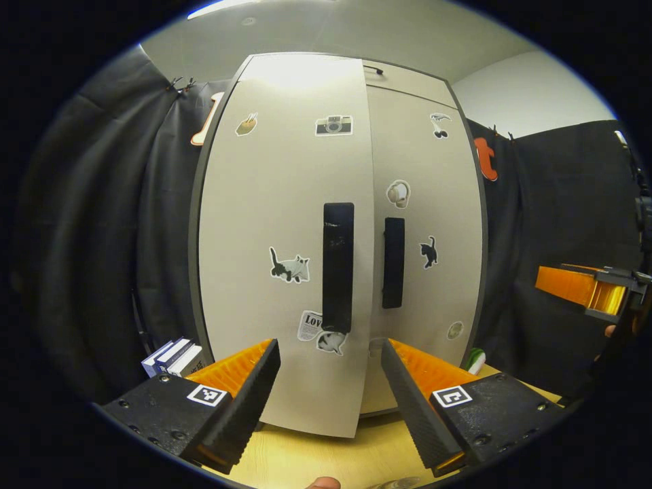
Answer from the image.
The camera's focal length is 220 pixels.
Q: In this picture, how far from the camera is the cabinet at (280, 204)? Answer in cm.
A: 24.2cm
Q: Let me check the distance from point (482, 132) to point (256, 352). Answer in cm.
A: 110.2cm
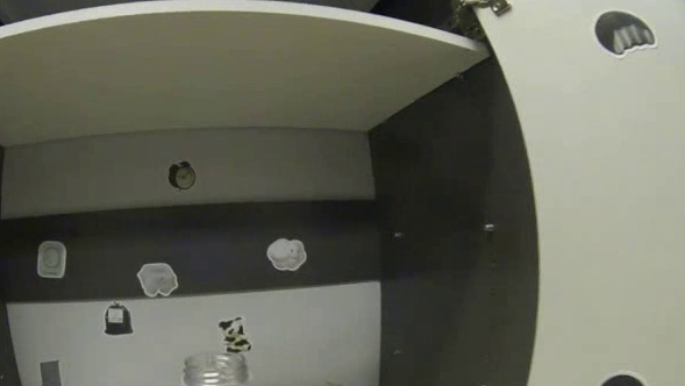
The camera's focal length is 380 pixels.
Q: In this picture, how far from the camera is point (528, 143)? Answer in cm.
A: 23.9cm
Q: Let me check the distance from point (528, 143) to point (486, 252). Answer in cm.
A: 11.0cm
